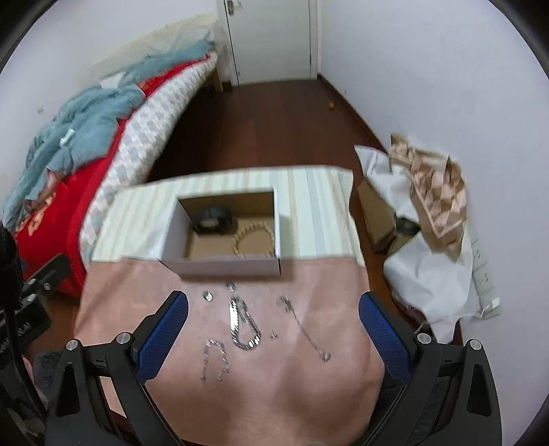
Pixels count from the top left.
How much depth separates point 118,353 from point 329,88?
Just about 1.585 m.
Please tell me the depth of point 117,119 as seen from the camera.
About 0.577 m from the camera.
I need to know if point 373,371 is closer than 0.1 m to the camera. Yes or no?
No
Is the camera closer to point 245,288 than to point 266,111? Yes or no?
Yes
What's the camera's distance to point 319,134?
About 1.266 m from the camera.
